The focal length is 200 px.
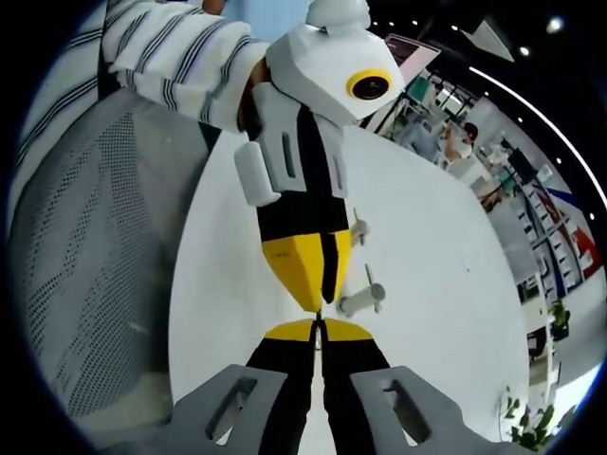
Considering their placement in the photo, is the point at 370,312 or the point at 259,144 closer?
the point at 259,144

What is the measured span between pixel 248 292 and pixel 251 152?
15.6 centimetres

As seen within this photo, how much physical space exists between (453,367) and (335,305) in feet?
0.89

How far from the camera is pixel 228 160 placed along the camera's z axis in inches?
11.25

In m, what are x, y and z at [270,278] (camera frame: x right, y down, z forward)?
(-0.048, 0.052, 0.215)

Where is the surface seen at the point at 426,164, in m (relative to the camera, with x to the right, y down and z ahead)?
(0.430, -0.255, 0.651)

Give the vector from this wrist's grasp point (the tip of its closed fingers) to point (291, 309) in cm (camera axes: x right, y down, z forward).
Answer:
(-2.8, 2.3, 7.9)

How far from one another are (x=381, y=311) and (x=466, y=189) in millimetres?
922

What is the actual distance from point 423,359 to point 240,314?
0.865ft

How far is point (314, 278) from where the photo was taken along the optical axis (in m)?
0.10

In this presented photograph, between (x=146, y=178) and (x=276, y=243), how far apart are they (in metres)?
0.19

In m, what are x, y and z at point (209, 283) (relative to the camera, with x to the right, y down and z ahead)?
(-0.109, 0.055, 0.184)

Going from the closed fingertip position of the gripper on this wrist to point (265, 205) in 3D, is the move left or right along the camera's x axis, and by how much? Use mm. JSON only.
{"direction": "left", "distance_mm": 27}

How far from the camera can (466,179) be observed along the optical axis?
262.9cm

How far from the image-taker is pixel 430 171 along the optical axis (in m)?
0.63

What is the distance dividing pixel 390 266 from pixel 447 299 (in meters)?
0.16

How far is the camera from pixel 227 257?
0.21 m

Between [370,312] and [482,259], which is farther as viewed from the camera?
[482,259]

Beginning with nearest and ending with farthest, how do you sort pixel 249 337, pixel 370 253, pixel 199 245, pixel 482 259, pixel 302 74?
pixel 302 74 < pixel 249 337 < pixel 199 245 < pixel 370 253 < pixel 482 259

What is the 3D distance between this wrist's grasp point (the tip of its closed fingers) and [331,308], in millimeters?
102

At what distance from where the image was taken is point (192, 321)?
156 millimetres

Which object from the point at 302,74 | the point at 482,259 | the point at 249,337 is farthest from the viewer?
the point at 482,259

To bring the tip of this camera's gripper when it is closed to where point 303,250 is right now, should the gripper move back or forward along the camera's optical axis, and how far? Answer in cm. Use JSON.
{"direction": "back", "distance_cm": 2.7}

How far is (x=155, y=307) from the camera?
0.508 feet

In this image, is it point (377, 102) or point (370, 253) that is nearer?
point (377, 102)

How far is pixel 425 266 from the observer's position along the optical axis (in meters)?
0.33

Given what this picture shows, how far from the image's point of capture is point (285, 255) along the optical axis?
0.10 meters
